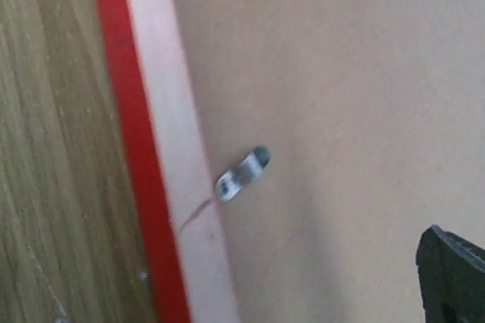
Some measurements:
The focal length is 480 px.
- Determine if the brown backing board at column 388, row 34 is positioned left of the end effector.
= nope
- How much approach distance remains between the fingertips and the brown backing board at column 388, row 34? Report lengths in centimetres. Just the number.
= 15.2
